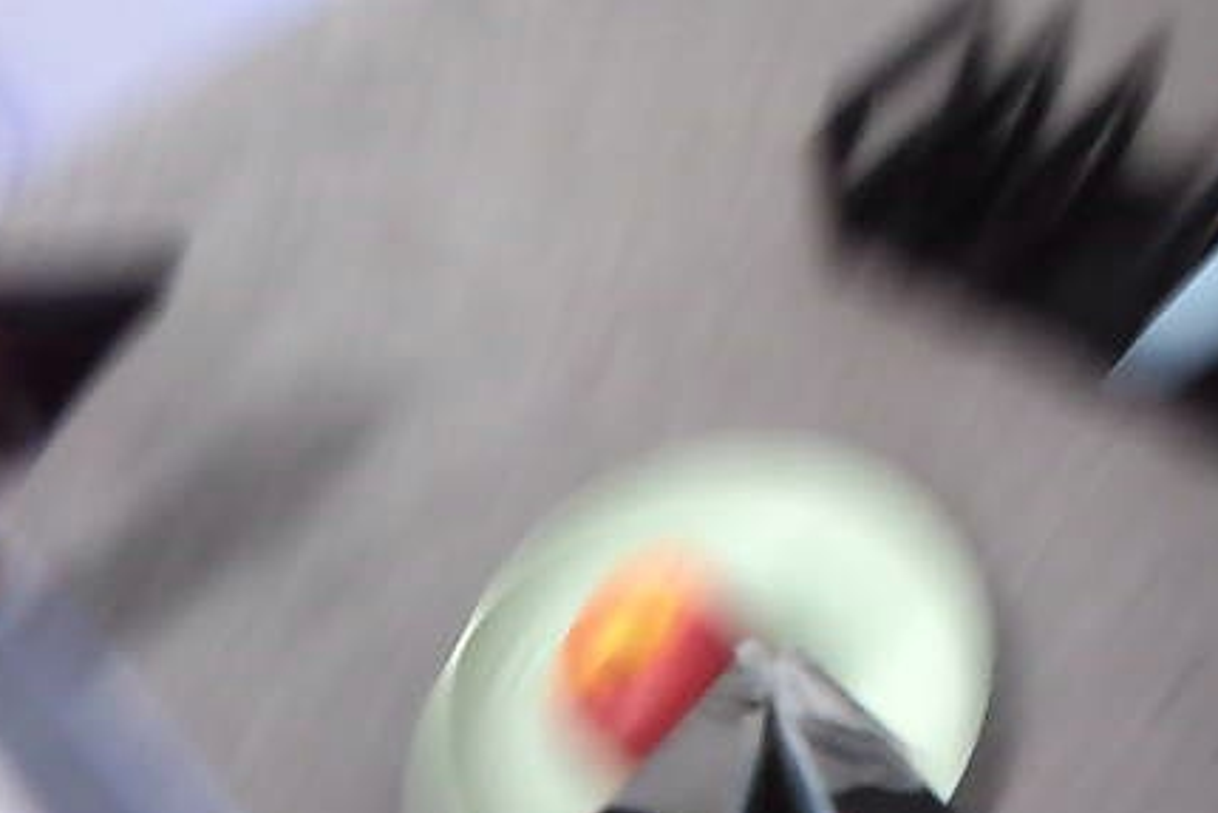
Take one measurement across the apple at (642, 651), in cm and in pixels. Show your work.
Physical span ≈ 6.8 cm
Endpoints: (570, 729), (707, 581)
Span in pixels = sqrt((707 - 570)^2 + (729 - 581)^2) = 202 px
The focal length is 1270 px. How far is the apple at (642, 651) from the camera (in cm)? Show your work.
Depth = focal length * physical span / span in pixels = 1270 * 6.8 / 202 = 42.8 cm
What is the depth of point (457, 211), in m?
0.698
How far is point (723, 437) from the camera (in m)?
0.560
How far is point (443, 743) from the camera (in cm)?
48.1
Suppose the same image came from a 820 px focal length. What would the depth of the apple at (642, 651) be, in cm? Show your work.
Depth = focal length * physical span / span in pixels = 820 * 6.8 / 202 = 27.6 cm
